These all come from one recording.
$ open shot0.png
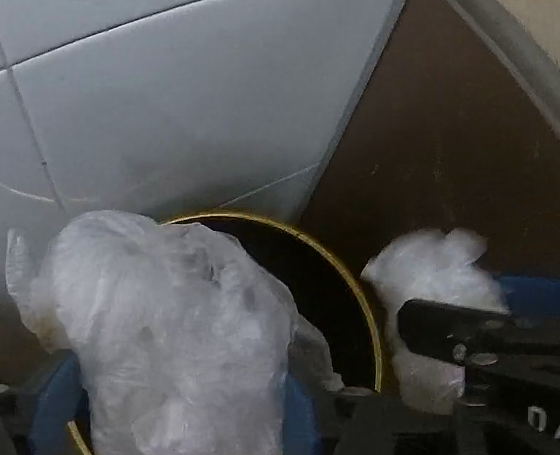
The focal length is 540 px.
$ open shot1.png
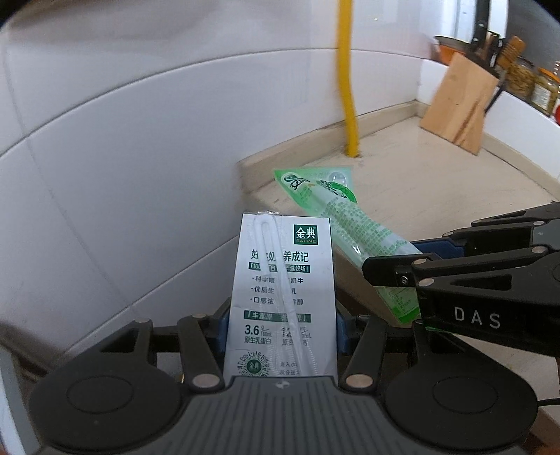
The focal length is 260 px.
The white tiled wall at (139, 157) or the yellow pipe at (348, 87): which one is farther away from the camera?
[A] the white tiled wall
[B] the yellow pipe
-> B
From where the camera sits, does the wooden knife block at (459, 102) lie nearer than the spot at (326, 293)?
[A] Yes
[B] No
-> B
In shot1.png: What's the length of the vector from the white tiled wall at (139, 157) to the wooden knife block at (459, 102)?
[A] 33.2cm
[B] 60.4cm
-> B
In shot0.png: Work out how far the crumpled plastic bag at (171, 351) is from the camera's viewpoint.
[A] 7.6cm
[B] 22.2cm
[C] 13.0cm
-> C
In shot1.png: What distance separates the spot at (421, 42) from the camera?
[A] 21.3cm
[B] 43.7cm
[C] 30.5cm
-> B
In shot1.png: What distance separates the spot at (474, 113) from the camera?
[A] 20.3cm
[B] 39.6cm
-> B
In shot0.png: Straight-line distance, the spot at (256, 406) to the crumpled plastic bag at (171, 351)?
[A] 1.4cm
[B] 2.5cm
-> B
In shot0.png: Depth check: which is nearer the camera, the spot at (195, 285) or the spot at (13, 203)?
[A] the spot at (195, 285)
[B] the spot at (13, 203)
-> A
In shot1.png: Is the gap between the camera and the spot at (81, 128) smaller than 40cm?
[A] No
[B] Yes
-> B
